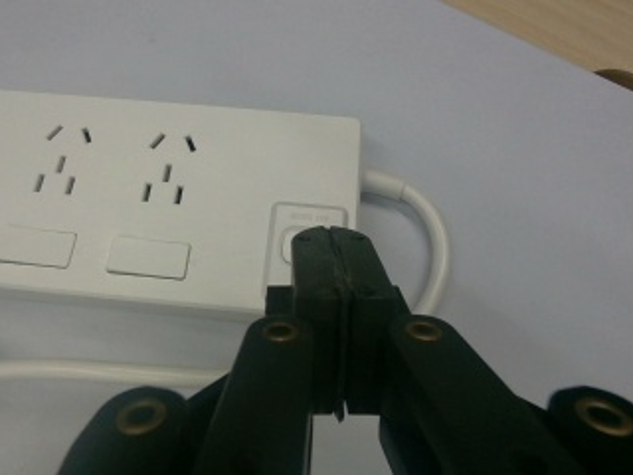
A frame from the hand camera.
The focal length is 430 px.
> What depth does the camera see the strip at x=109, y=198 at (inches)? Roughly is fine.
about 6 in
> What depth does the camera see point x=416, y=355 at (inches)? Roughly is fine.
about 3 in
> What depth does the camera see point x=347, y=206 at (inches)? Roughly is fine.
about 7 in
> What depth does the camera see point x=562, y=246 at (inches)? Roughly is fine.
about 8 in
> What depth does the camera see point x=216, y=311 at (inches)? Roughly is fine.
about 6 in
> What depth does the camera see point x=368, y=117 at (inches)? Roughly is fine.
about 8 in
